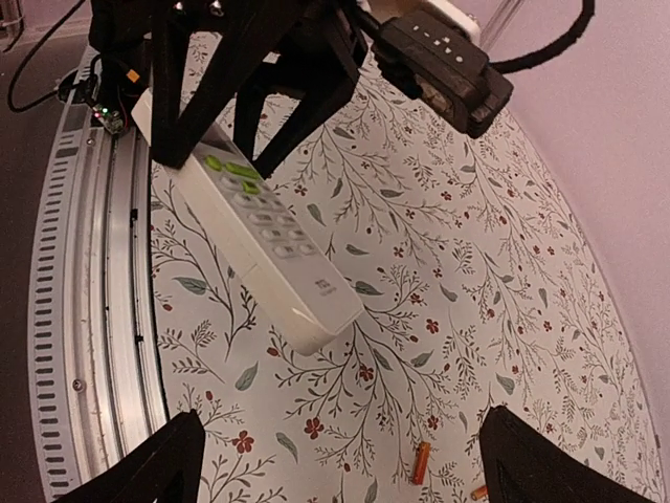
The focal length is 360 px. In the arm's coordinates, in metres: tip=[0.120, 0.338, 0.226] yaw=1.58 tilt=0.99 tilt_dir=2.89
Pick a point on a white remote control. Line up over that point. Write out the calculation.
White remote control: pixel (304, 293)
Spot straight below the gripper: (247, 431)
Gap right in the picture ≈ -0.009 m, after correcting for the viewing angle (in raw pixels, the point is right of the landing spot)
Gap up in the picture ≈ 0.045 m
Picture right, in the arm's axes = (cos(yaw), sin(yaw)) = (cos(1.58), sin(1.58)) = (-0.009, 1.000)
Picture up, in the arm's axes = (-sin(yaw), cos(yaw)) = (-1.000, -0.009)
Move = gap right × picture right + gap up × picture up = -0.009 × (-0.009, 1.000) + 0.045 × (-1.000, -0.009) = (-0.045, -0.009) m
Target = tip + move = (0.120, 0.338) + (-0.045, -0.009) = (0.075, 0.329) m
Length of the move = √((-0.045)² + (-0.009)²) = 0.046 m
Already lined up (within 0.02 m)? 0.046 ≥ 0.02, so no
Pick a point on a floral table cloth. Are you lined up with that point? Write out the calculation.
Floral table cloth: pixel (452, 231)
Spot straight below the gripper: (247, 431)
Gap right in the picture ≈ 0.244 m
Gap up in the picture ≈ 0.242 m
Picture right, in the arm's axes = (cos(yaw), sin(yaw)) = (cos(1.58), sin(1.58)) = (-0.009, 1.000)
Picture up, in the arm's axes = (-sin(yaw), cos(yaw)) = (-1.000, -0.009)
Move = gap right × picture right + gap up × picture up = 0.244 × (-0.009, 1.000) + 0.242 × (-1.000, -0.009) = (-0.244, 0.242) m
Target = tip + move = (0.120, 0.338) + (-0.244, 0.242) = (-0.124, 0.580) m
Length of the move = √((-0.244)² + 0.242²) = 0.344 m
Lined up (within 0.02 m)? 0.344 ≥ 0.02, so no
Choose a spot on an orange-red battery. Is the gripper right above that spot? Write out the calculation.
Orange-red battery: pixel (424, 447)
Spot straight below the gripper: (247, 431)
Gap right in the picture ≈ 0.165 m
Gap up in the picture ≈ -0.020 m
Picture right, in the arm's axes = (cos(yaw), sin(yaw)) = (cos(1.58), sin(1.58)) = (-0.009, 1.000)
Picture up, in the arm's axes = (-sin(yaw), cos(yaw)) = (-1.000, -0.009)
Move = gap right × picture right + gap up × picture up = 0.165 × (-0.009, 1.000) + (-0.020) × (-1.000, -0.009) = (0.019, 0.165) m
Target = tip + move = (0.120, 0.338) + (0.019, 0.165) = (0.139, 0.503) m
Length of the move = √(0.019² + 0.165²) = 0.166 m
Lined up (within 0.02 m)? 0.166 ≥ 0.02, so no
